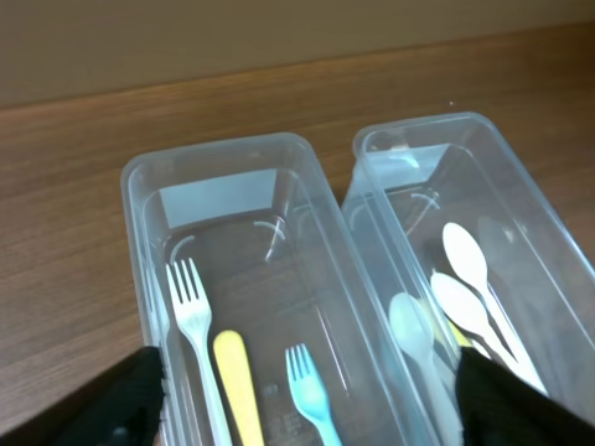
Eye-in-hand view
(1) How much further away from here is the spot at column 189, row 76 than the spot at column 269, row 179? (Unit: cm) Just the number.
Solution: 11.4
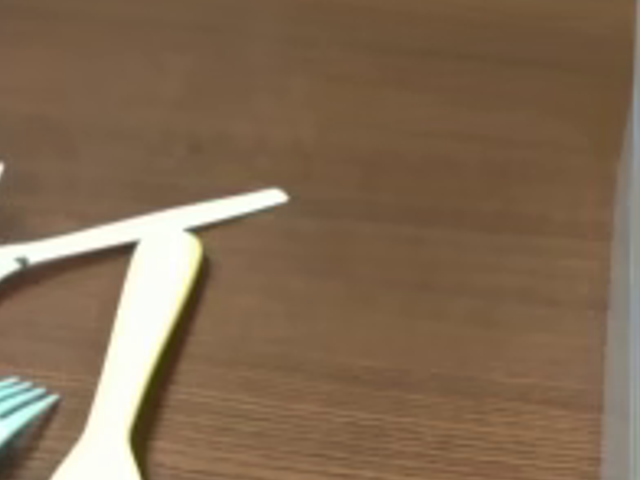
(2) How much further away from here is the spot at column 455, row 197 than the spot at column 315, row 393? (Unit: cm) Just the number.
Solution: 9.0
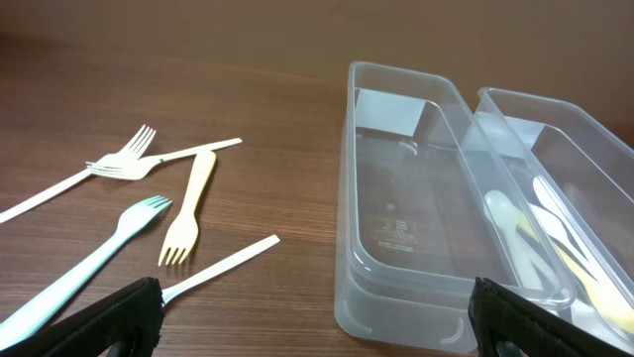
(3) How much further away from here is the spot at column 612, row 97 than the spot at column 103, row 59? (Unit: cm) Just the number.
Solution: 8.2
